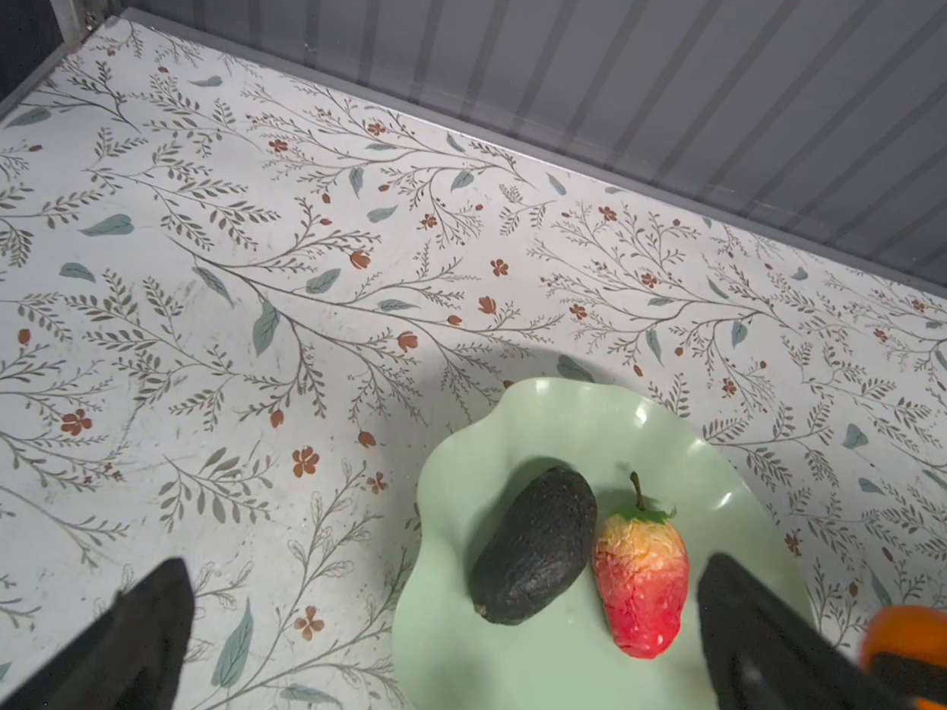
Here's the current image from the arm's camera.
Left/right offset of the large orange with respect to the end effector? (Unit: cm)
18.7 cm to the right.
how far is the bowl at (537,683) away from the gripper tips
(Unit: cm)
~23.8 cm.
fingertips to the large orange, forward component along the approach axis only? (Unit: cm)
~6.0 cm.
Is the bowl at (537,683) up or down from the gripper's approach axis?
Down.
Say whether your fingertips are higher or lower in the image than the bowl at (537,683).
Higher.
